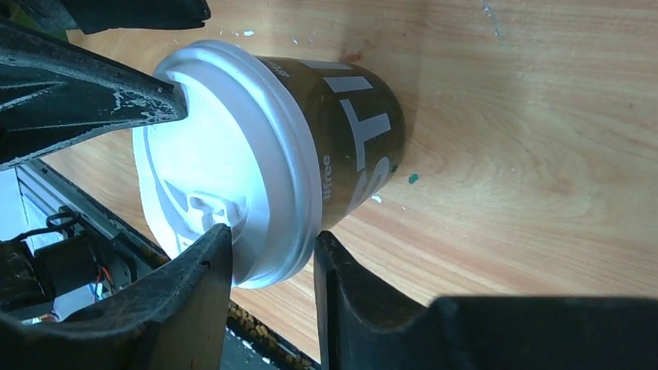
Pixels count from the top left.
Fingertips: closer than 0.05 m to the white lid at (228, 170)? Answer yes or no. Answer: Yes
